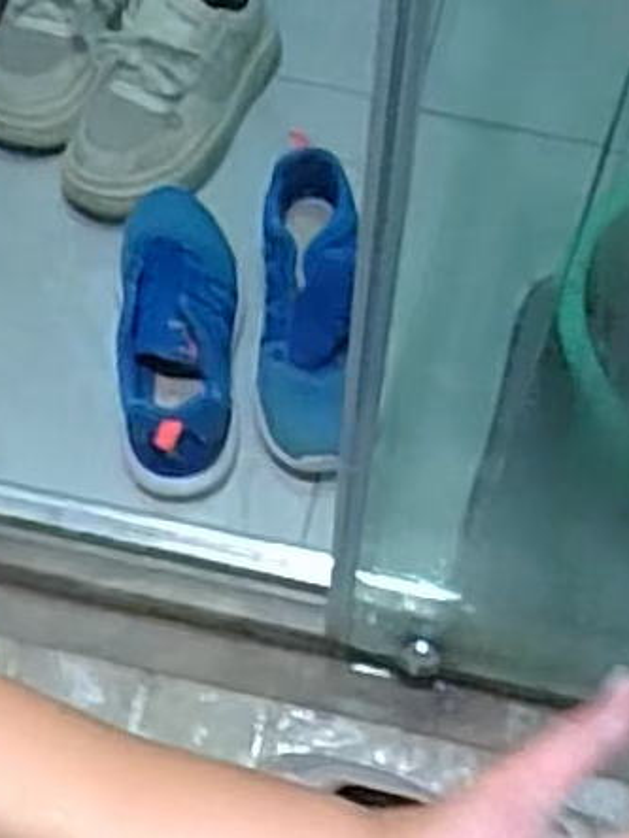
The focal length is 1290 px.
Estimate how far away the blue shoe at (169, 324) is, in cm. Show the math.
Opposite edges: (179, 188), (175, 499)
Real size across the view ~ 24.4 cm
Size in pixels = sqrt((179 - 175)**2 + (499 - 188)**2) = 311 px
Distance = focal length * real size / size in pixels = 1290 * 24.4 / 311 = 101.2 cm
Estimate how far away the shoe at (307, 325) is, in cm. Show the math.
Opposite edges: (311, 144), (302, 475)
Real size across the view ~ 26.0 cm
Size in pixels = sqrt((311 - 302)**2 + (475 - 144)**2) = 331 px
Distance = focal length * real size / size in pixels = 1290 * 26.0 / 331 = 101.3 cm
